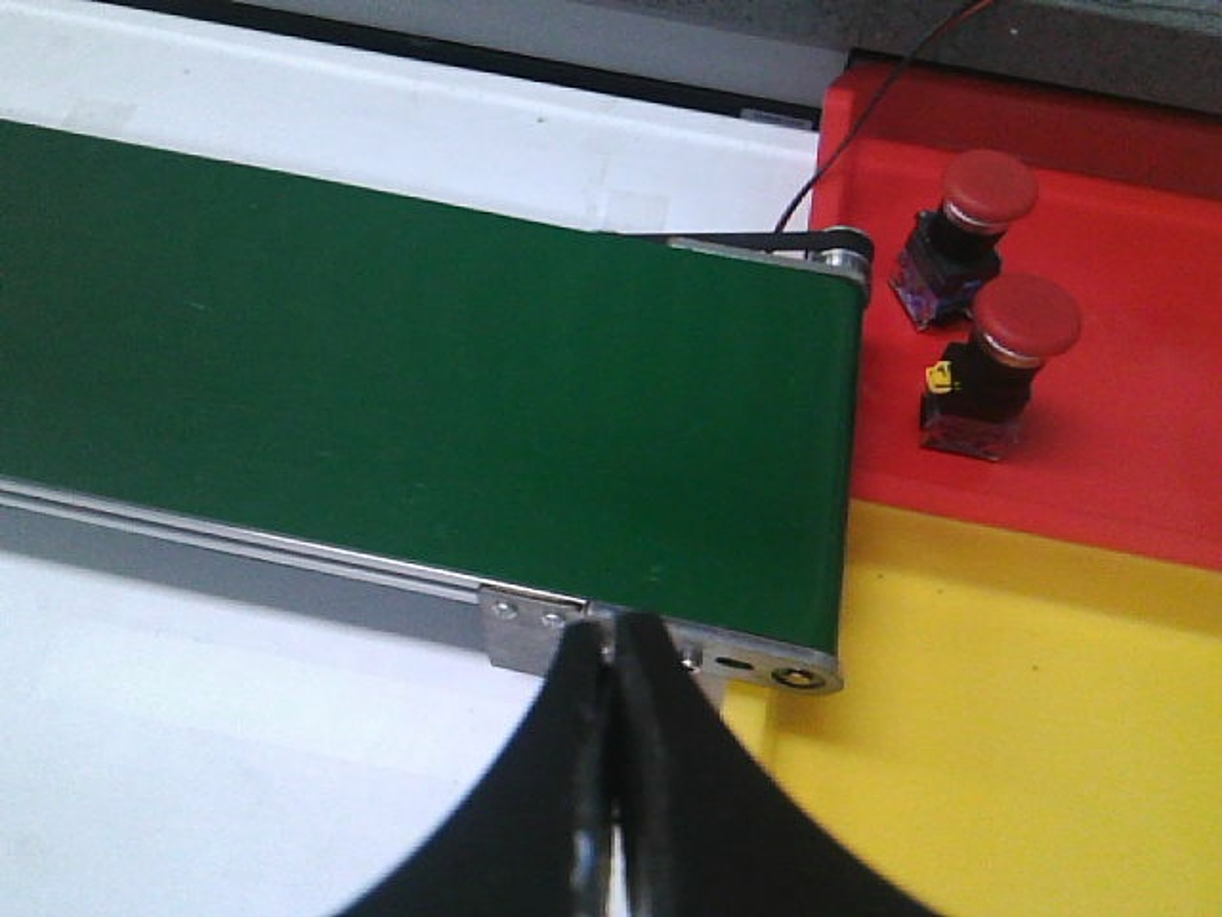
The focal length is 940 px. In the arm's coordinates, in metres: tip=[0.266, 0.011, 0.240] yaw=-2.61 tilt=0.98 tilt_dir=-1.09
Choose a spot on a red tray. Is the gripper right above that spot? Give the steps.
Red tray: at (1114, 467)
Where the gripper would land: below the picture
Error right in the picture ≈ 0.223 m
Error up in the picture ≈ 0.176 m
Picture right, in the arm's axes = (cos(yaw), sin(yaw)) = (cos(-2.61), sin(-2.61)) = (-0.862, -0.507)
Picture up, in the arm's axes = (-sin(yaw), cos(yaw)) = (0.507, -0.862)
Move = error right × picture right + error up × picture up = 0.223 × (-0.862, -0.507) + 0.176 × (0.507, -0.862) = (-0.103, -0.265) m
Goal = tip + move = (0.266, 0.011) + (-0.103, -0.265) = (0.163, -0.254) m
Distance to move = √((-0.103)² + (-0.265)²) = 0.284 m
Lined up (within 0.02 m)? 0.284 ≥ 0.02, so no
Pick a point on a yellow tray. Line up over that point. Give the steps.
Yellow tray: at (1016, 753)
Where the gripper would land: below the picture
Error right in the picture ≈ 0.152 m
Error up in the picture ≈ 0.059 m
Picture right, in the arm's axes = (cos(yaw), sin(yaw)) = (cos(-2.61), sin(-2.61)) = (-0.862, -0.507)
Picture up, in the arm's axes = (-sin(yaw), cos(yaw)) = (0.507, -0.862)
Move = error right × picture right + error up × picture up = 0.152 × (-0.862, -0.507) + 0.059 × (0.507, -0.862) = (-0.101, -0.128) m
Goal = tip + move = (0.266, 0.011) + (-0.101, -0.128) = (0.165, -0.117) m
Distance to move = √((-0.101)² + (-0.128)²) = 0.163 m
Lined up before the move (within 0.02 m)? 0.163 ≥ 0.02, so no
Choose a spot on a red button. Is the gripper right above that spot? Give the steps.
Red button: at (1020, 310)
Where the gripper would land: below the picture
Error right in the picture ≈ 0.156 m
Error up in the picture ≈ 0.192 m
Picture right, in the arm's axes = (cos(yaw), sin(yaw)) = (cos(-2.61), sin(-2.61)) = (-0.862, -0.507)
Picture up, in the arm's axes = (-sin(yaw), cos(yaw)) = (0.507, -0.862)
Move = error right × picture right + error up × picture up = 0.156 × (-0.862, -0.507) + 0.192 × (0.507, -0.862) = (-0.037, -0.245) m
Goal = tip + move = (0.266, 0.011) + (-0.037, -0.245) = (0.229, -0.234) m
Distance to move = √((-0.037)² + (-0.245)²) = 0.248 m
Lined up (within 0.02 m)? 0.248 ≥ 0.02, so no
